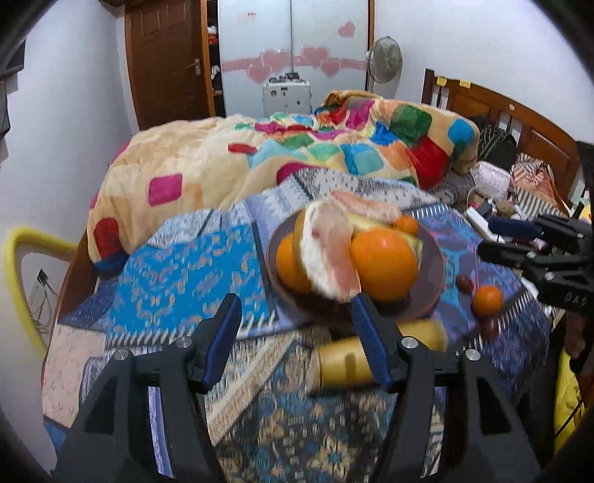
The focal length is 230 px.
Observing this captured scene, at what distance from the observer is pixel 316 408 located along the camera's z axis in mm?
137

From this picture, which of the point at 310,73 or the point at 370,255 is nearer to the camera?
the point at 370,255

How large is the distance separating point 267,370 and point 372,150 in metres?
0.61

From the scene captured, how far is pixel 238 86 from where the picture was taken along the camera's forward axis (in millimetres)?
1571

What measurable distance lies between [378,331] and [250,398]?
4.91 inches

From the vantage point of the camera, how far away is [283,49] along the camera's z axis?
143.6 cm

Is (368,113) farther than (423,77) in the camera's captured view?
No

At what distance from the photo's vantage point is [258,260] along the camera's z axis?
0.26 m

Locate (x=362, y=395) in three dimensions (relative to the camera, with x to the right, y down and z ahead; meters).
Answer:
(0.050, 0.121, 0.142)

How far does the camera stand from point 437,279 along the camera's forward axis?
0.20m

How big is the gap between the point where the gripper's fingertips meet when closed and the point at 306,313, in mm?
57

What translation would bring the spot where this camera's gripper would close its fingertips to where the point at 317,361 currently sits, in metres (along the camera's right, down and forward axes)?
(0.014, 0.050, 0.012)

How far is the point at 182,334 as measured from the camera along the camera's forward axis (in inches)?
7.31

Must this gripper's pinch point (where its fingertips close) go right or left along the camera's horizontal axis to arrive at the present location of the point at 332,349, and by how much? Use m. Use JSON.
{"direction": "right", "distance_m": 0.024}

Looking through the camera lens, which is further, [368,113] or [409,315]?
[368,113]

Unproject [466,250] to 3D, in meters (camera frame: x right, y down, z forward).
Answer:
(0.232, 0.015, 0.253)

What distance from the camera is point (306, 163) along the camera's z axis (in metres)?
0.48

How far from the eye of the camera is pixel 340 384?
0.14m

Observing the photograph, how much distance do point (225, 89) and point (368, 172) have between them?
1678 mm

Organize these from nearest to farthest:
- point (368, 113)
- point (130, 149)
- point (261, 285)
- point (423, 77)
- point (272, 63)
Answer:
point (261, 285) → point (130, 149) → point (368, 113) → point (423, 77) → point (272, 63)

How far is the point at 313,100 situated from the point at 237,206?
6.032 ft

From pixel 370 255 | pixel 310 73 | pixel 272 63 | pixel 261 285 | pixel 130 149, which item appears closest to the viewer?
pixel 370 255

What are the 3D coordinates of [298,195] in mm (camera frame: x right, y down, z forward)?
(1, -82, 419)

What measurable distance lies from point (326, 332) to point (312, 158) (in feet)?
1.50

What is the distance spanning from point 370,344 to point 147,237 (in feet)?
1.72

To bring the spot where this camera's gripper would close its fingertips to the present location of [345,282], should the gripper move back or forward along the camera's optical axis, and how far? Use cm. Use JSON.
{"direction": "forward", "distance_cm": 2.3}

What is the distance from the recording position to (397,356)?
0.234ft
